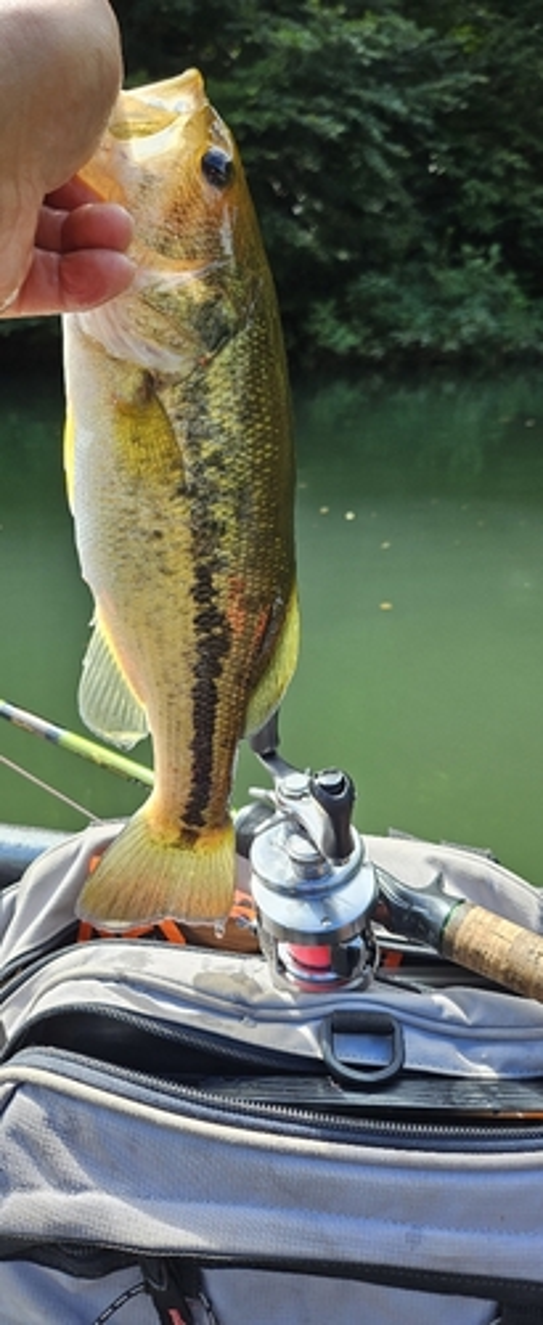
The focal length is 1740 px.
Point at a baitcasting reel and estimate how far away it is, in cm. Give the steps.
Pixel: (308, 875)
Edge pixels: (274, 724), (332, 987)
Span in pixels = √((332 - 274)² + (987 - 724)²) = 269 px
Actual span ≈ 10.5 cm
Depth = focal length · actual span / span in pixels = 1740 · 10.5 / 269 = 67.9 cm
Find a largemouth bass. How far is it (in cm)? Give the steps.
Pixel: (184, 499)
Edge pixels: (184, 912), (192, 70)
Span in pixels = √((192 - 184)² + (912 - 70)²) = 842 px
Actual span ≈ 30.2 cm
Depth = focal length · actual span / span in pixels = 1740 · 30.2 / 842 = 62.4 cm
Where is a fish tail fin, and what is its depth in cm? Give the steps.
Pixel: (160, 878)
Edge pixels: (78, 899), (234, 862)
Span in pixels = √((234 - 78)² + (899 - 862)²) = 160 px
Actual span ≈ 6.2 cm
Depth = focal length · actual span / span in pixels = 1740 · 6.2 / 160 = 67.4 cm
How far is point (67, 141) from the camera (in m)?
0.52
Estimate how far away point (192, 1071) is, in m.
0.67
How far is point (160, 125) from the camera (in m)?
0.60
